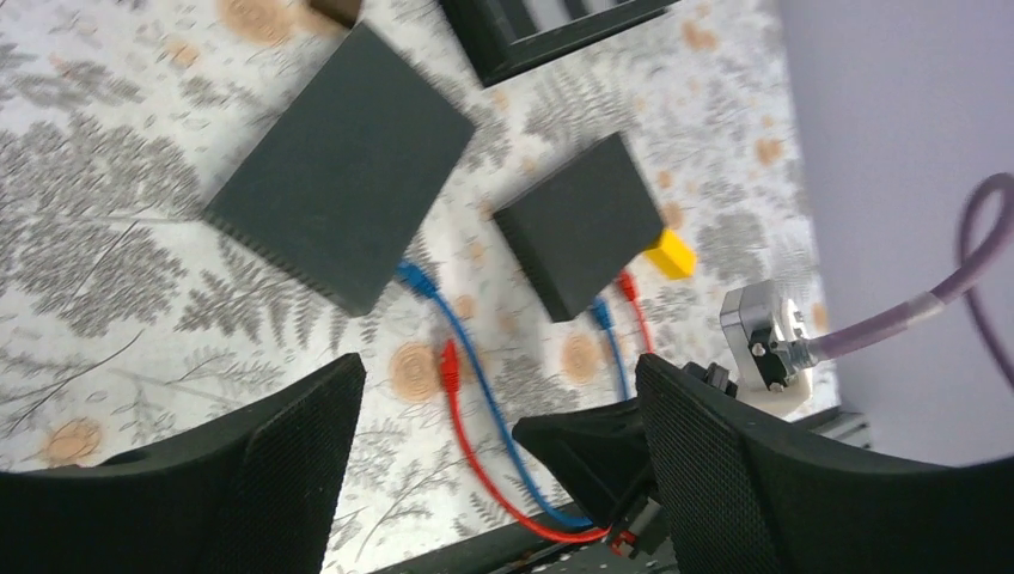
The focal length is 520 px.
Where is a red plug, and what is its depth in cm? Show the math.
Pixel: (449, 358)
Opposite edges: (447, 341), (452, 393)
Span in pixels = √((452 - 447)² + (393 - 341)²) = 52 px
Real span ≈ 3.5 cm
Depth = focal length × real span / span in pixels = 520 × 3.5 / 52 = 35.0 cm
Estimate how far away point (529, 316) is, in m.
0.40
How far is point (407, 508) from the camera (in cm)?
31.8
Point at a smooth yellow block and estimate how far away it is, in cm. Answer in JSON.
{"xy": [670, 254], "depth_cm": 47.8}
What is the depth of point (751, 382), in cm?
22.8
